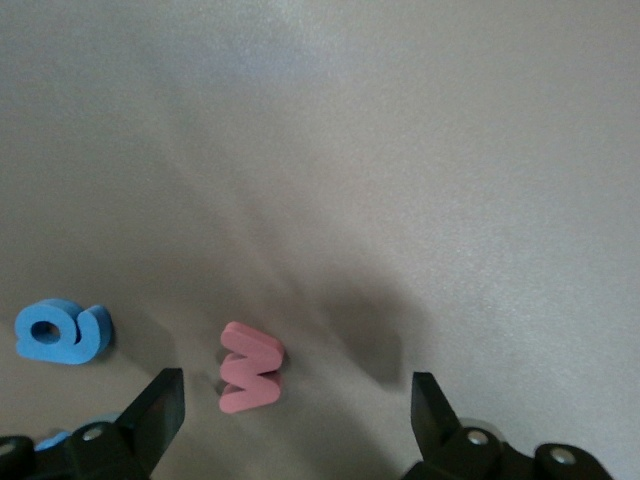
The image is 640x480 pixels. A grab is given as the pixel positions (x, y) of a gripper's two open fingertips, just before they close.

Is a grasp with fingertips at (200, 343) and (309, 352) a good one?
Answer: Yes

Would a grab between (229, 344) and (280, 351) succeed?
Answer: No

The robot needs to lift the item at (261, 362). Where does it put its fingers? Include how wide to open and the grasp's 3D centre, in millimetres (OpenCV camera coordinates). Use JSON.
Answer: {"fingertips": [[197, 363], [312, 367]], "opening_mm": 46, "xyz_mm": [-27, 48, 154]}

